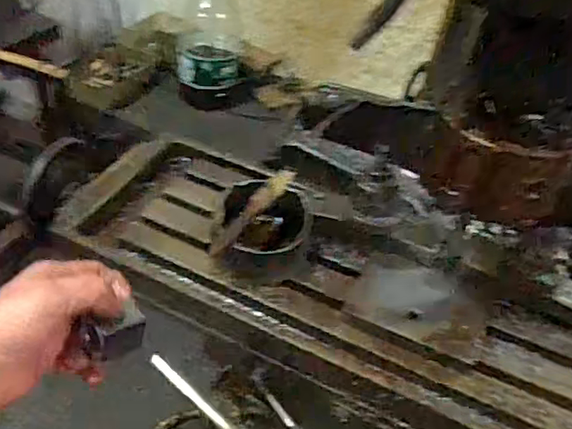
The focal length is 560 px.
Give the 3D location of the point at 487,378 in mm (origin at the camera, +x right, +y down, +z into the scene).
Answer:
(188, 155, 538)

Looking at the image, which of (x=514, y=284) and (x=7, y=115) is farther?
(x=7, y=115)

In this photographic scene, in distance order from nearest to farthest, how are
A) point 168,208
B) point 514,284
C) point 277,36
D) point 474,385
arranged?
point 474,385 < point 514,284 < point 168,208 < point 277,36

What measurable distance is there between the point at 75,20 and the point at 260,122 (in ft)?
2.99

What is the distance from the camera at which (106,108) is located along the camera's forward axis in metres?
1.57

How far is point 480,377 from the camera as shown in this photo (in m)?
0.54

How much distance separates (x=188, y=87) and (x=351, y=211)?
3.654 ft

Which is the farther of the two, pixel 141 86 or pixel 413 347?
pixel 141 86

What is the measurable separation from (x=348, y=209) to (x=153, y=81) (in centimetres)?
122.0

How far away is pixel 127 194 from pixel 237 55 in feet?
3.52

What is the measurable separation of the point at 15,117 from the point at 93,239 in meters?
1.59

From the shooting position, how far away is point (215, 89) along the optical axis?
1.64 meters

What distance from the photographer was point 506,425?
516 millimetres

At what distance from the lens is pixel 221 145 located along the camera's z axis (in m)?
1.69

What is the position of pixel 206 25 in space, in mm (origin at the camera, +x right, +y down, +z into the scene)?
(-227, -528, 1592)

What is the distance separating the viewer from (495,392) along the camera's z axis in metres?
0.53

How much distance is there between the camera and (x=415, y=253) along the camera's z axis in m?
0.62

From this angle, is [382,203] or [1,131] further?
[1,131]

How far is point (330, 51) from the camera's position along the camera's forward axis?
5.900 ft

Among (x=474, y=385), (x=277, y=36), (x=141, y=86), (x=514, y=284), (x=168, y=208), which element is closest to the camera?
(x=474, y=385)

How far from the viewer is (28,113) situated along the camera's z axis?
6.513 feet

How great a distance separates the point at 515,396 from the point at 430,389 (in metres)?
0.07

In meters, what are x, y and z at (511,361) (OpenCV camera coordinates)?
(0.215, 0.143, 0.556)
